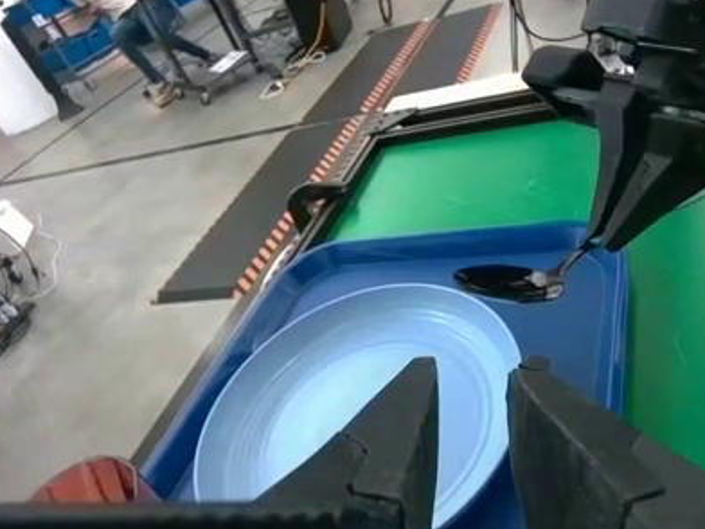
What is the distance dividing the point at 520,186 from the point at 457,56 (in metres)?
2.984

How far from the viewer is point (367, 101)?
336.5 cm

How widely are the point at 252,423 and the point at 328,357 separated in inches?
3.33

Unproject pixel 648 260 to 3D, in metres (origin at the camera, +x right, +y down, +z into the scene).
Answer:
(0.246, -0.004, 0.460)

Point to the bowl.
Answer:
(360, 393)

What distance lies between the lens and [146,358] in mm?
2285

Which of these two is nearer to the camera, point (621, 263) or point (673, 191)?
point (673, 191)

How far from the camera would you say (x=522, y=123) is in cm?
73.4

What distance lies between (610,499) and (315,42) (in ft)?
15.931

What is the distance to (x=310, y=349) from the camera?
0.515 m

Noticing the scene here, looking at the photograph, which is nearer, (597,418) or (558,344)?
(597,418)

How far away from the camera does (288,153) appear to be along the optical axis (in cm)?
324.4

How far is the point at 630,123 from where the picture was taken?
29.5cm

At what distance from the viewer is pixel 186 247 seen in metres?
2.883

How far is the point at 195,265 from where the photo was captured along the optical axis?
2699 mm

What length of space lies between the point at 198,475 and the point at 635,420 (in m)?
0.300

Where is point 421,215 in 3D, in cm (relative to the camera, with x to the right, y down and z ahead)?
(8.0, -5.5, 65.5)

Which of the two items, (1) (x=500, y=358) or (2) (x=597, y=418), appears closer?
(2) (x=597, y=418)
